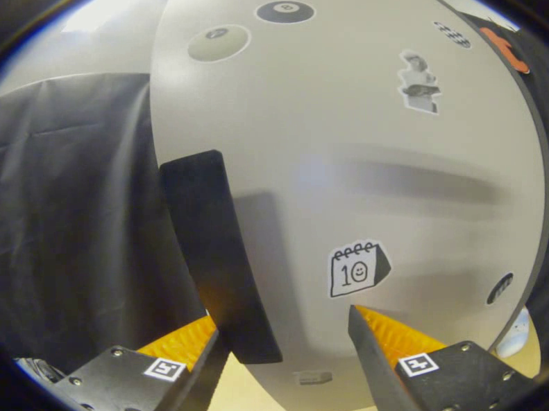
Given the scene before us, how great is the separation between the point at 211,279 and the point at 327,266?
2.23 inches

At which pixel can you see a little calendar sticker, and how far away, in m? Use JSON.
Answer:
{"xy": [358, 269], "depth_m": 0.106}

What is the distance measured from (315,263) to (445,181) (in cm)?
8.6

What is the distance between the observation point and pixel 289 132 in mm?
98

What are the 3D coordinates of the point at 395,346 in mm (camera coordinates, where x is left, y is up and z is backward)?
(-53, -71, -71)

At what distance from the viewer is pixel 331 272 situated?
0.354ft

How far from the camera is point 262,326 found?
0.097 metres

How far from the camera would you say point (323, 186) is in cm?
10.1

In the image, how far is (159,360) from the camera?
0.063m

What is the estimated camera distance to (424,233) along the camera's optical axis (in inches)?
3.94

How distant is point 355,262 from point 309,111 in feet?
0.286

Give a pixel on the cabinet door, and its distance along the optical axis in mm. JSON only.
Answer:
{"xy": [372, 173], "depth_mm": 98}

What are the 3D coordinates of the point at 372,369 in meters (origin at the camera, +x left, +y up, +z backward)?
(-0.042, -0.083, -0.068)

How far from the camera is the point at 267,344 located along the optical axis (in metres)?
0.099

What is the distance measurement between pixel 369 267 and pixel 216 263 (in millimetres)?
76

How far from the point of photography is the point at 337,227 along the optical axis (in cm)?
10.4
